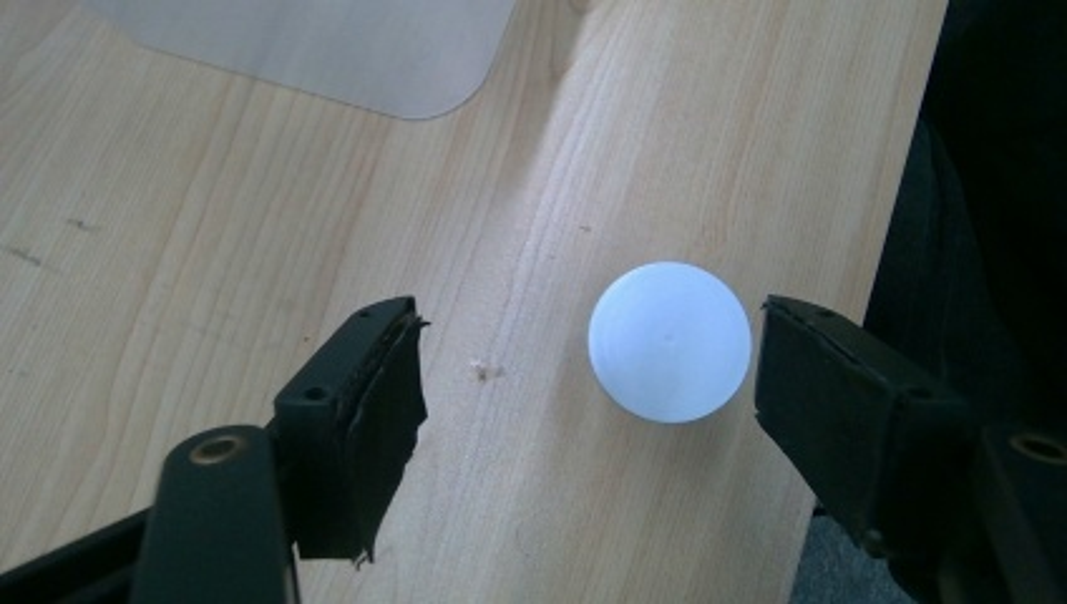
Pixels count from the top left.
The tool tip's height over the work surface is 78 mm.
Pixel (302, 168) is 0 mm above the work surface.
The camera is 192 mm above the work surface.
